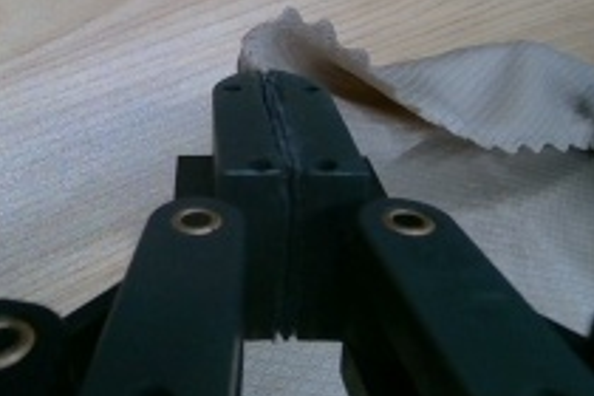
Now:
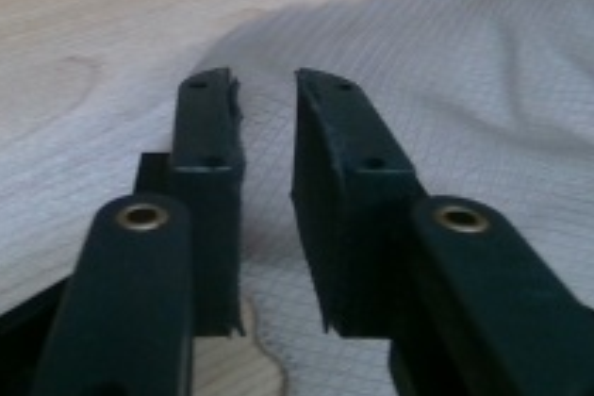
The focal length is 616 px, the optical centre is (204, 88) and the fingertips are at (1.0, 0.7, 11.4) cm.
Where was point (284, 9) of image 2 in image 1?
out of view
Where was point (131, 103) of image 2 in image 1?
[22, 41]
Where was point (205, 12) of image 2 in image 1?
out of view
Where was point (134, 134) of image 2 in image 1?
[26, 65]
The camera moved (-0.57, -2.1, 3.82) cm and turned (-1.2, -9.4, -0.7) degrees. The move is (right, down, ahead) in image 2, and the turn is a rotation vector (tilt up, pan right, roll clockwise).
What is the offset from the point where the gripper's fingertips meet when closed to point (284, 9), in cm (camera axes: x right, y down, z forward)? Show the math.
Same point in image 1: out of view, so can't triangulate
Depth by eye ≈ 16.9 cm
Right of the camera = (x - centre x) * depth / focal length = (284 - 204) * 16.9 / 616 = 2.2 cm
Down from the camera = (y - centre y) * depth / focal length = (9 - 88) * 16.9 / 616 = -2.2 cm
Offset = (right, down, depth) - fingertips = (2.2, -2.2, 16.9) - (1.0, 0.7, 11.4) = (1.2, -2.9, 5.5) cm
Would closing now pinch that exact spot? no
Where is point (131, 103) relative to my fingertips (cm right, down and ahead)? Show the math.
Same point in image 1: (22, 41)
Lens distortion: small
With the camera's turn undone = (22, 41) rotated by (1.2, 9.4, 0.7) degrees = (128, 28)
Parallax in y = 28 - 103 = -75 px
Pixels from centre = 28 - 88 = -60 px
Depth = (focal length * move down - pixels from centre * move ahead) / parallax = (616 * (-2.1) - (-60) * 3.82) / (-75) = (-1293.6 - (-229.2)) / (-75) = -1064.4 / (-75) = 14.2 cm
Right of the camera = (x - centre x) * depth / focal length = (131 - 204) * 14.2 / 616 = -1.7 cm
Down from the camera = (y - centre y) * depth / focal length = (103 - 88) * 14.2 / 616 = 0.3 cm
Offset = (right, down, depth) - fingertips = (-1.7, 0.3, 14.2) - (1.0, 0.7, 11.4) = (-2.7, -0.4, 2.8) cm
Would closing now pinch that exact spot? no
